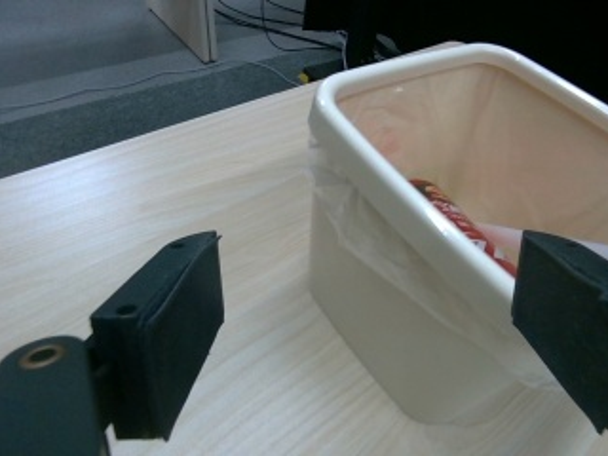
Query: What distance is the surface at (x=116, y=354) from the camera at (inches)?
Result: Approx. 2.7 inches
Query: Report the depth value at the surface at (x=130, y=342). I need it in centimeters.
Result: Approx. 6.6 centimeters
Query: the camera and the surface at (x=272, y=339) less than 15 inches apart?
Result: Yes
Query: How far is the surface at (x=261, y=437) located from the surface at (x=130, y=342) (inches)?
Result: Approx. 7.7 inches
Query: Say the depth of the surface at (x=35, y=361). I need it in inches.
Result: Approx. 2.6 inches
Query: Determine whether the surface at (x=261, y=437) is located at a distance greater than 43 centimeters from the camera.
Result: No
